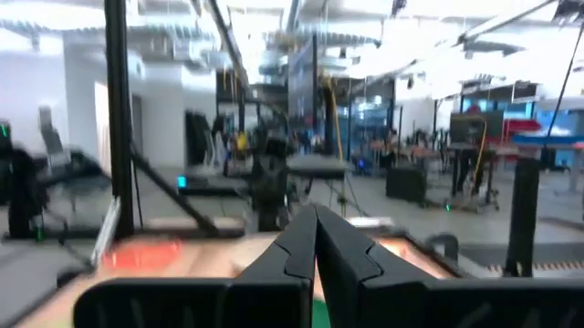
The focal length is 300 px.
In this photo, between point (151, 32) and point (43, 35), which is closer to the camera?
point (43, 35)

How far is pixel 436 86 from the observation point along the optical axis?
5.088 metres

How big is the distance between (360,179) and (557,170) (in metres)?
3.062

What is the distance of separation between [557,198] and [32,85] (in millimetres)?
7599

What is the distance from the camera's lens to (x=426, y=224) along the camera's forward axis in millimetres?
3647

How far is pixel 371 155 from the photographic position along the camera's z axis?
221.62 inches

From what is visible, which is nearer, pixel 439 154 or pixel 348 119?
pixel 439 154

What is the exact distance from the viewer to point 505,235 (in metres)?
3.300

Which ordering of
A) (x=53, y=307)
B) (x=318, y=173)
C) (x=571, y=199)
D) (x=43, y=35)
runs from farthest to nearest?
(x=571, y=199) → (x=43, y=35) → (x=318, y=173) → (x=53, y=307)

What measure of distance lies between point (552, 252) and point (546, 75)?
3.006 m

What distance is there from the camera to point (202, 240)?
2.467 ft

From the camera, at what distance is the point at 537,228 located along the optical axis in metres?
3.530

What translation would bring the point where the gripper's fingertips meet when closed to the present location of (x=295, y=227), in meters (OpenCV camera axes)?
(-0.009, -0.001, -0.026)

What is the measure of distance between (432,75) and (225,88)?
141.85 inches

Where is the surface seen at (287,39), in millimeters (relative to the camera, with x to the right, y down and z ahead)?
(-39, -2087, 4847)

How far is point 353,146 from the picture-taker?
570.1 centimetres

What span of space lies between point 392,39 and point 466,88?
1469mm

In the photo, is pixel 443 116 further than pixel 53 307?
Yes

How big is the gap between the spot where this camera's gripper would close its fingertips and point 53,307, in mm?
554

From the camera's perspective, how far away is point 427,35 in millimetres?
4850

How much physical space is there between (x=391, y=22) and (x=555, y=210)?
146.09 inches

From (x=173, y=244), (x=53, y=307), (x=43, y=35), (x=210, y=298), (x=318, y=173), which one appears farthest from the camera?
(x=43, y=35)

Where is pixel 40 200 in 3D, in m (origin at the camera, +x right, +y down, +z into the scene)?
(-0.630, 0.088, 0.738)

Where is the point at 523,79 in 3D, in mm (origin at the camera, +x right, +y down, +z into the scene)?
(3604, -1339, 4512)

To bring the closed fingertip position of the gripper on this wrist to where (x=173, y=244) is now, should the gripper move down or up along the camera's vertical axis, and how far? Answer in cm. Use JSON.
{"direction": "down", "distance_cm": 17.0}

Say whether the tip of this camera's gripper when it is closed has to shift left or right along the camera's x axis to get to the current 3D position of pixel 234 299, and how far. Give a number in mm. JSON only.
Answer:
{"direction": "left", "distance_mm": 17}

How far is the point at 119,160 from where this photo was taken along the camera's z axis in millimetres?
702
